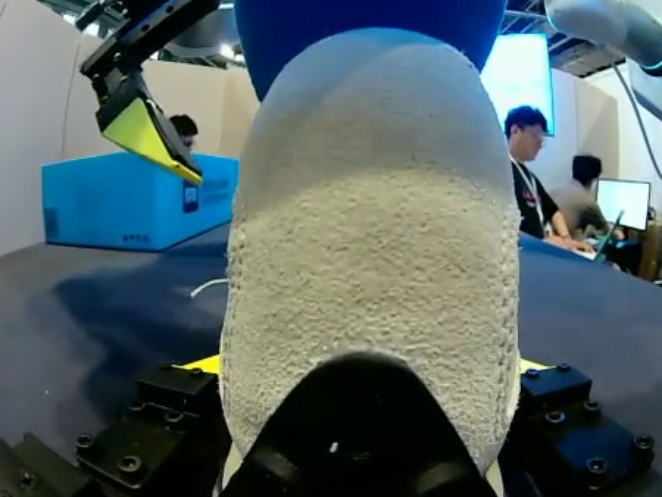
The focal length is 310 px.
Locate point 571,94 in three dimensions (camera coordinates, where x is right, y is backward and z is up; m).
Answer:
(1.914, -1.721, 1.239)

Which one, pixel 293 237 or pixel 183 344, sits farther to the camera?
pixel 183 344

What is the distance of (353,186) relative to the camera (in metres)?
0.061

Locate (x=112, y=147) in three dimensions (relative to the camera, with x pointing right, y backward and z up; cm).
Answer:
(-166.9, -182.6, 71.2)

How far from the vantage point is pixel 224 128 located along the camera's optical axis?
100.52 inches

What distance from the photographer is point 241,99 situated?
2461 millimetres

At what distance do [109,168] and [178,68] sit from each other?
2442 millimetres

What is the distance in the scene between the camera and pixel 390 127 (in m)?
0.061

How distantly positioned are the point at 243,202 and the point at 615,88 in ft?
13.309

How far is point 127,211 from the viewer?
0.373 metres

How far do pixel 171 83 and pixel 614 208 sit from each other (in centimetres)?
374.5

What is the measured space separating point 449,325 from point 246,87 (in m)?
2.884

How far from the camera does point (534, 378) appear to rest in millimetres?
66

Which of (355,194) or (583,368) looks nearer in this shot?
(355,194)

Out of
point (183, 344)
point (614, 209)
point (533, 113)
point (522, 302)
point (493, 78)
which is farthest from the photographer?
point (614, 209)

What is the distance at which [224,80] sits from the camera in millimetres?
2452

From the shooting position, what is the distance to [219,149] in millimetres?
2602

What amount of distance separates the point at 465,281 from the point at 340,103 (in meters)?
0.046

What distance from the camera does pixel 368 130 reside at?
6.2 centimetres

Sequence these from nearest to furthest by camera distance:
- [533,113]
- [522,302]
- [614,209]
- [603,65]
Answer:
[522,302], [533,113], [614,209], [603,65]

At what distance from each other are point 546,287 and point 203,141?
2.762m

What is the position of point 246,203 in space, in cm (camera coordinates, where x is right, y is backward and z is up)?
(-1.9, -6.8, 1.0)
